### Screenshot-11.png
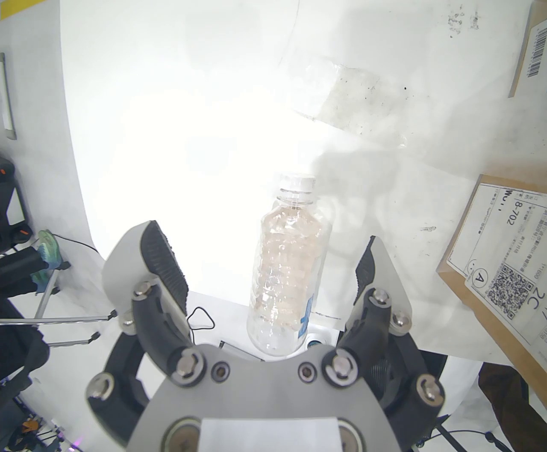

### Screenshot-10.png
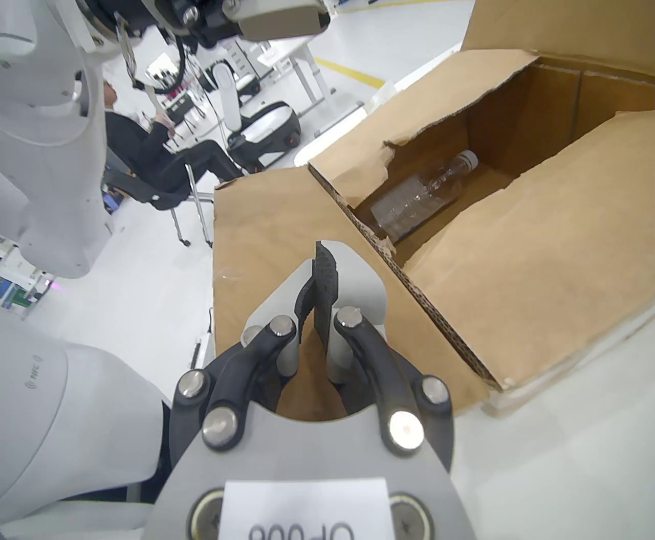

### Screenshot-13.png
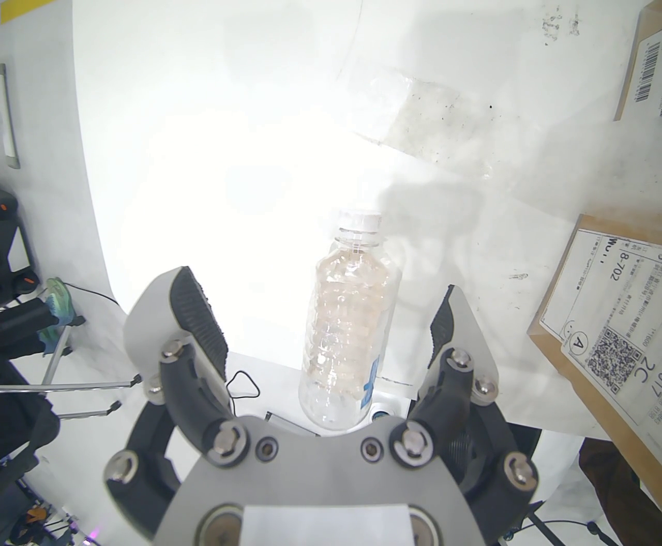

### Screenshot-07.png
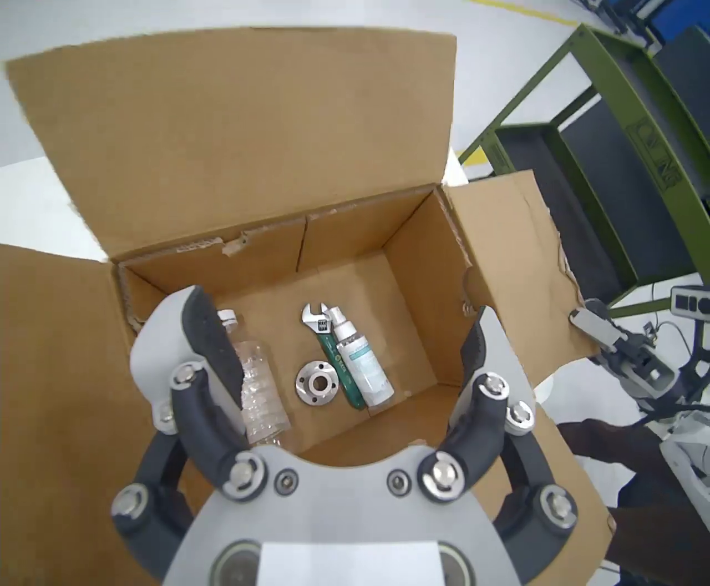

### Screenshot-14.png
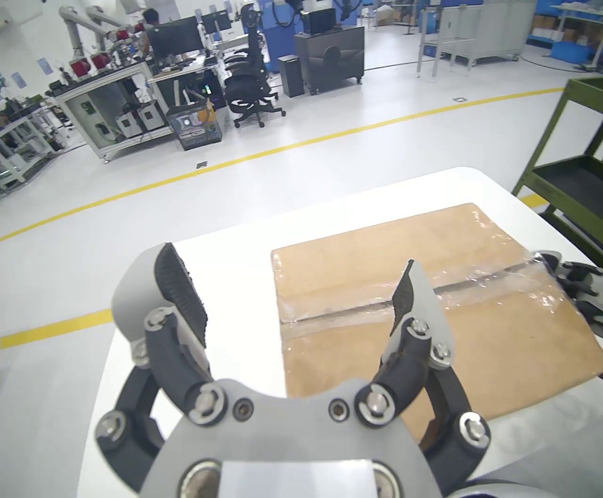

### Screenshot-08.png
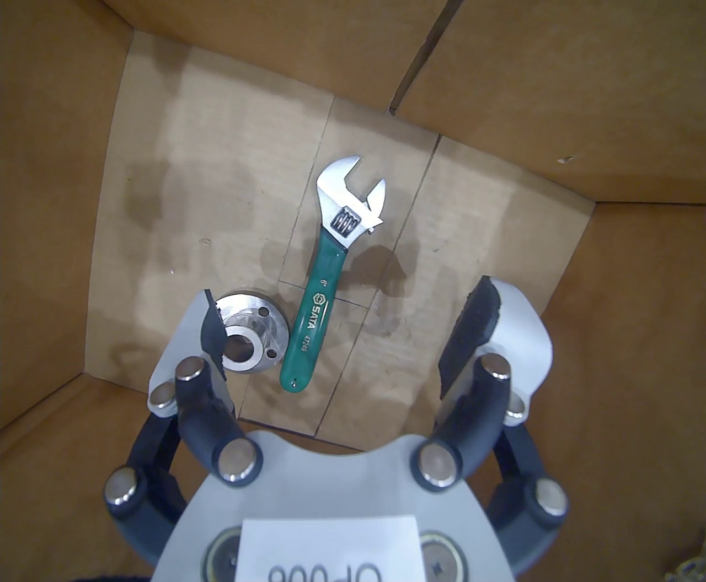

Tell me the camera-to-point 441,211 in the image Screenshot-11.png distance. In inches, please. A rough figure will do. 7 inches.
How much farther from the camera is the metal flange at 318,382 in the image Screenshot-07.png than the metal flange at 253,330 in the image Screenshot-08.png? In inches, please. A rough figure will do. 7 inches.
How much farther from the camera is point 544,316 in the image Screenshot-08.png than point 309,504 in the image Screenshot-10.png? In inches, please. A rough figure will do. 5 inches.
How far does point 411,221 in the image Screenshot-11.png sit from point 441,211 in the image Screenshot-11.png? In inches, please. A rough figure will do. 1 inch.
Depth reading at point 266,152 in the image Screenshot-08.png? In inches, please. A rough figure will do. 6 inches.
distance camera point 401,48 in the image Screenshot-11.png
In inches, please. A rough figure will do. 6 inches.
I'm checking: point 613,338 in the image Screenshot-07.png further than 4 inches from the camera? Yes.
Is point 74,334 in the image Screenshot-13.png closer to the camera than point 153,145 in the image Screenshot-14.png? Yes.
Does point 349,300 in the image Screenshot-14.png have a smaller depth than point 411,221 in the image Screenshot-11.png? No.
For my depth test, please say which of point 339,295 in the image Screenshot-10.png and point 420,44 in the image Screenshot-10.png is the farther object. Point 420,44 in the image Screenshot-10.png.
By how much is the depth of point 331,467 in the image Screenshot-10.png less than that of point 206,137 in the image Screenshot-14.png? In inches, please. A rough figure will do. 100 inches.
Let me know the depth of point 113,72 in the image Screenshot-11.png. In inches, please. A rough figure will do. 8 inches.
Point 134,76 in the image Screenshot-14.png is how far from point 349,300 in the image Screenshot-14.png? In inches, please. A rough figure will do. 165 inches.
